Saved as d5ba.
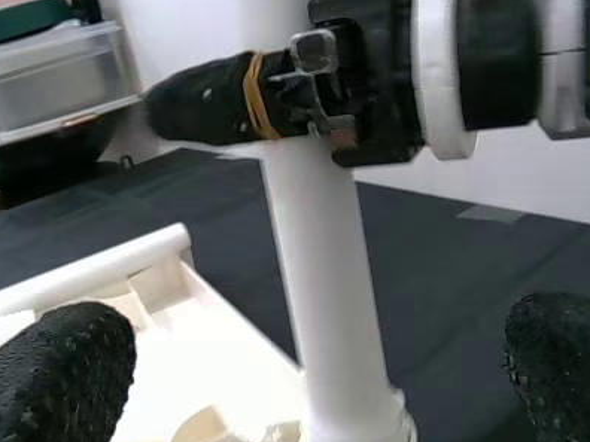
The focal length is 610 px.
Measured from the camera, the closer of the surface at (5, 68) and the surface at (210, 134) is the surface at (210, 134).
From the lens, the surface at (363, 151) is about 19.3 cm away.
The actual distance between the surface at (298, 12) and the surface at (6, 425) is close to 17.3 cm.
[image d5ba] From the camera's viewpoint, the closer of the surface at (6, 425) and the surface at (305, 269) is the surface at (6, 425).
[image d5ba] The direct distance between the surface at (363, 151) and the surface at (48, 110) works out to 86.1 cm.
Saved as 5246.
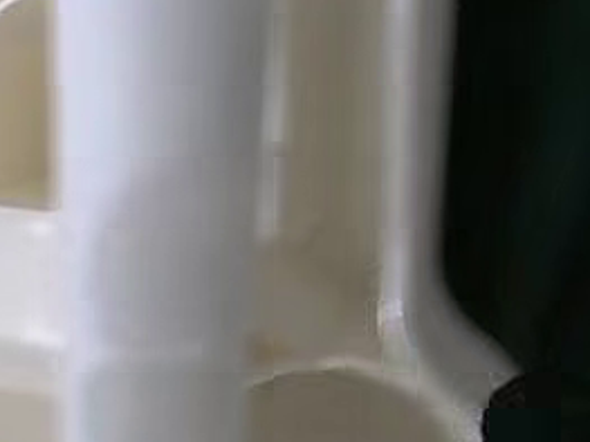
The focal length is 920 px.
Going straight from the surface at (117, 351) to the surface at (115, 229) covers 1.5 cm.
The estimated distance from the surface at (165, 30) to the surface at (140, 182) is 1.6 cm.
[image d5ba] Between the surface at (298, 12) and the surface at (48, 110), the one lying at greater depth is the surface at (48, 110).
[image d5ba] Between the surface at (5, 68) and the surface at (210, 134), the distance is 82.7 cm.
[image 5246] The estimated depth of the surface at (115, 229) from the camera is 10.0 cm.
